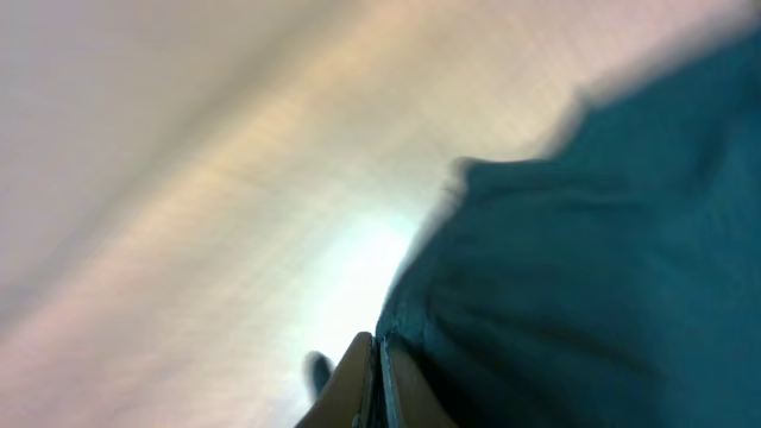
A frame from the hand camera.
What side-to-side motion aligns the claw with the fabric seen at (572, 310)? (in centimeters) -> 14.0 cm to the right
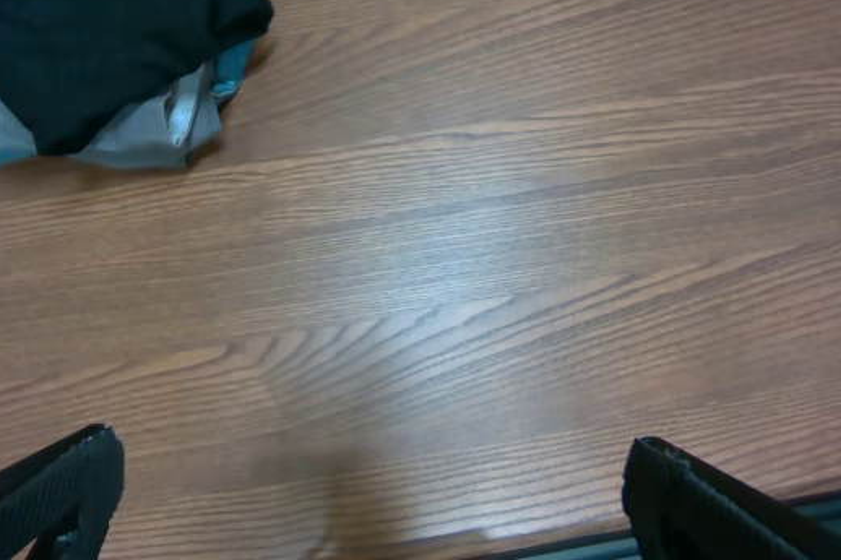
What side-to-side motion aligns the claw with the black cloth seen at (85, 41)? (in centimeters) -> 21.1 cm to the left
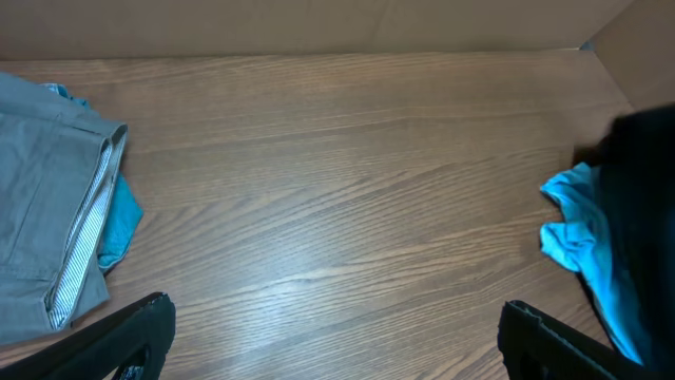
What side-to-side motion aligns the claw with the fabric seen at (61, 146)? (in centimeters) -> 26.9 cm to the left
